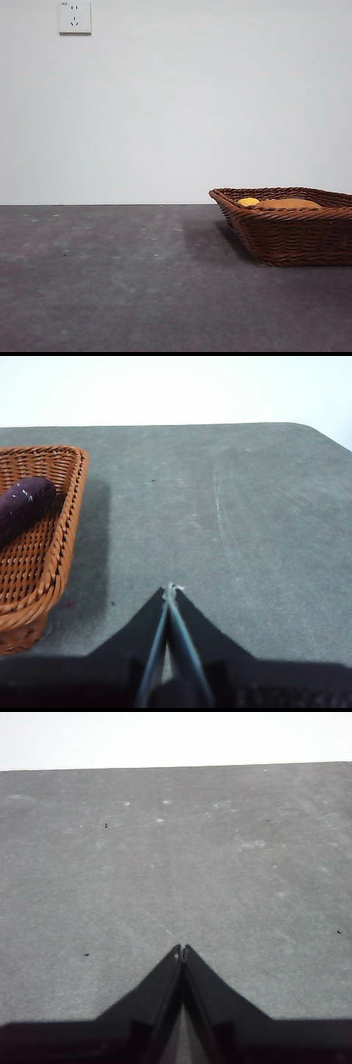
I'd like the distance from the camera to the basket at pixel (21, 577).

29.1 cm.

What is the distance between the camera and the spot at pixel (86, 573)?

31.9 cm.

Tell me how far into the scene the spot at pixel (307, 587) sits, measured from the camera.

31.3 cm.

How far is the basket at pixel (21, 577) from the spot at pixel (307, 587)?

26.1 cm.

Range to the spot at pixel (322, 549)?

36.3 cm.

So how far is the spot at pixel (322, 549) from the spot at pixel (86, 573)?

25.1 cm.

